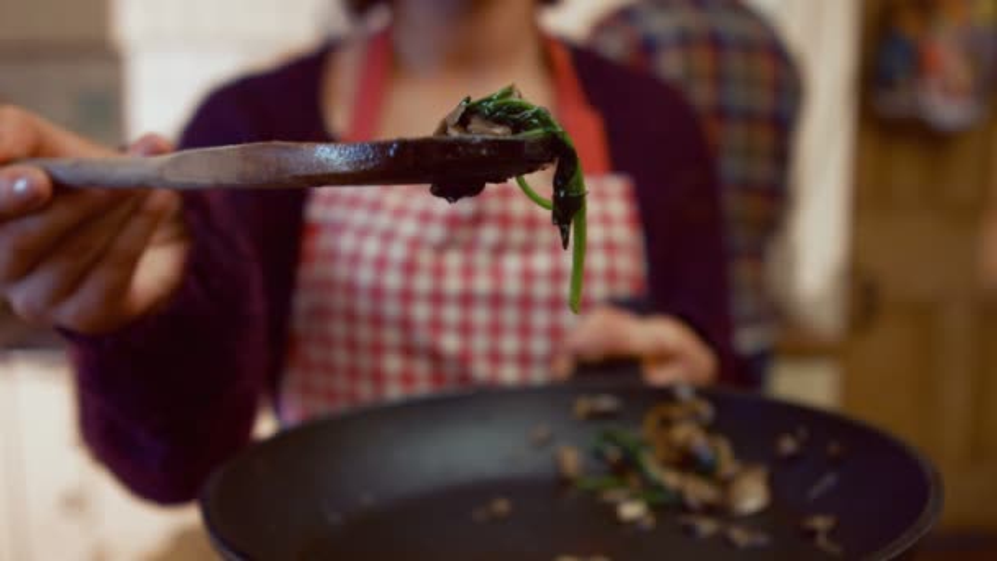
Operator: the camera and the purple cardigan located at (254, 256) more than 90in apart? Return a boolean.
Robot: false
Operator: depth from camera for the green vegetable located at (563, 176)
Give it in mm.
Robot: 634mm
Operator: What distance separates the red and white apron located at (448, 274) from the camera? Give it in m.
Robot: 1.044m
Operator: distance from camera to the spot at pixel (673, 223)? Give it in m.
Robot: 1.071m
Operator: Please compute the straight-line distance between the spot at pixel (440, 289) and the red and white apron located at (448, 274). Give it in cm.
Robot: 1.2cm
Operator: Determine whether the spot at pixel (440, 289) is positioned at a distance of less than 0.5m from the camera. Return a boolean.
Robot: false
